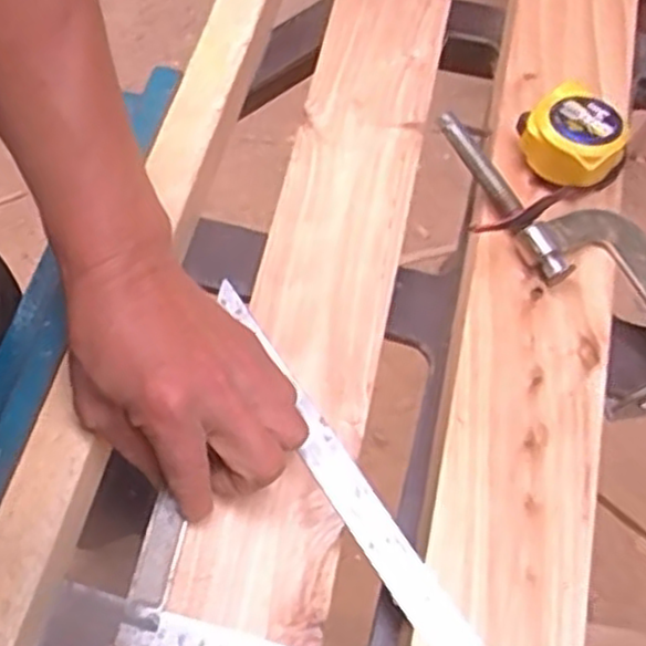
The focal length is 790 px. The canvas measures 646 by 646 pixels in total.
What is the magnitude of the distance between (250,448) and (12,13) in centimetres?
21.9

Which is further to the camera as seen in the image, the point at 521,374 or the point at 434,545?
the point at 521,374

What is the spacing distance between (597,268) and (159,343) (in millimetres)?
279

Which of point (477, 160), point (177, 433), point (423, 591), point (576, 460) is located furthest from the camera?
point (477, 160)

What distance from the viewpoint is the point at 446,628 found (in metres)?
0.392

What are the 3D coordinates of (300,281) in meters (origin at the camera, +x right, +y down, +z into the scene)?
(-0.016, -0.024, 0.482)

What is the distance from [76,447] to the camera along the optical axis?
0.397 meters

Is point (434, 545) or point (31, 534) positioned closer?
point (31, 534)

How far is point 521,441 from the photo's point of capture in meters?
0.446

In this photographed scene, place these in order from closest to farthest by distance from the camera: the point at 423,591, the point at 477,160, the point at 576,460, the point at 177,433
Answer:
the point at 177,433 → the point at 423,591 → the point at 576,460 → the point at 477,160

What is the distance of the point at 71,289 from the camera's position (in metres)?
0.375

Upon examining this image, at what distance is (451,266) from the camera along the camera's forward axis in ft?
1.773

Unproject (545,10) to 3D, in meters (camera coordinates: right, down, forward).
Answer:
(0.153, -0.221, 0.624)

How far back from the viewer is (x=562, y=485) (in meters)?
0.437

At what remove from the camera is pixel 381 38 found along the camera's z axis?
0.594 metres

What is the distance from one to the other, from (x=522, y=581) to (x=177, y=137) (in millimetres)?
326

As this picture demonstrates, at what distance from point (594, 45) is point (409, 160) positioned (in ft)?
0.566

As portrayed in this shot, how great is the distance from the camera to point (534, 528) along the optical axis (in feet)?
1.391

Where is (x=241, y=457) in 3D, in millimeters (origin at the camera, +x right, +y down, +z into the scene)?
(-39, 64, 367)

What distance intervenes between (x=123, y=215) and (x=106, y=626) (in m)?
0.220

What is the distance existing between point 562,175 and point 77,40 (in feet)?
0.990

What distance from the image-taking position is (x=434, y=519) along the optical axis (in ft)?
1.375
